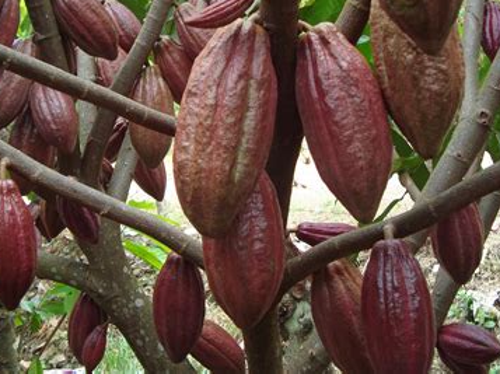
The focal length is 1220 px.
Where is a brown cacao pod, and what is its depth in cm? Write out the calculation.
Pixel: (207, 133)
Endpoints: (202, 234), (247, 21)
Span in pixels = √((247 − 202)² + (234 − 21)²) = 218 px
Physical span ≈ 19.5 cm
Distance = focal length × physical span ÷ span in pixels = 1220 × 19.5 ÷ 218 = 109.1 cm
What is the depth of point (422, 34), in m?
0.987
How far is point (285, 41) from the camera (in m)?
1.164
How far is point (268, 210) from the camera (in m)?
1.167
